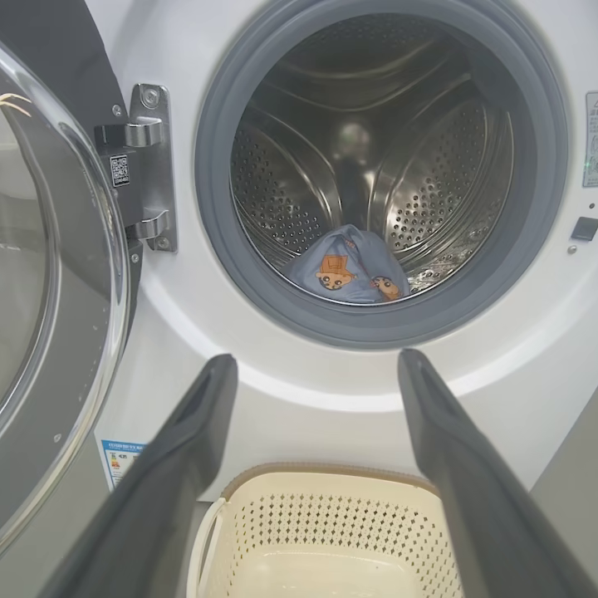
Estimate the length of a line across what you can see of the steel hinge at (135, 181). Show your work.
True size: about 10.5 cm
Endpoints: (130, 101), (139, 239)
Apparent size = sqrt((139 - 130)^2 + (239 - 101)^2) = 138 px
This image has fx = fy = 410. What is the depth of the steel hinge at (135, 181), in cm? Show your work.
Distance from the camera = focal length * true size / apparent size = 410 * 10.5 / 138 = 31.2 cm
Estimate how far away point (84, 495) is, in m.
0.522
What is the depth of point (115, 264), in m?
0.202
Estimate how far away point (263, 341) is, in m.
0.422
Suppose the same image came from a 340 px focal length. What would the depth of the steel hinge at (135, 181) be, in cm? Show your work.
Distance from the camera = focal length * true size / apparent size = 340 * 10.5 / 138 = 25.9 cm
